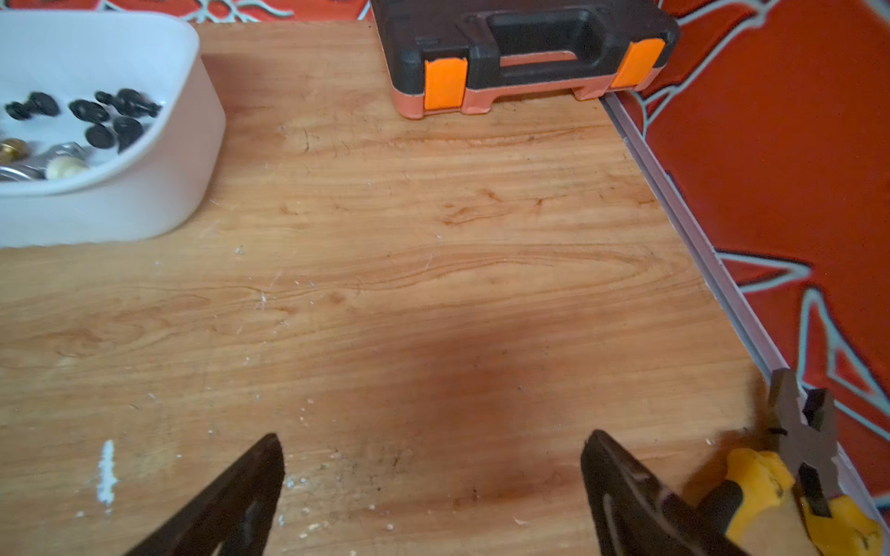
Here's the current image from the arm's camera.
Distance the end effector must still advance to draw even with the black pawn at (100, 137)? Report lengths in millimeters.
201mm
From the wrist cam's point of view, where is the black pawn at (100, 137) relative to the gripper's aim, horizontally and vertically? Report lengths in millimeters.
left by 269mm, then up by 66mm
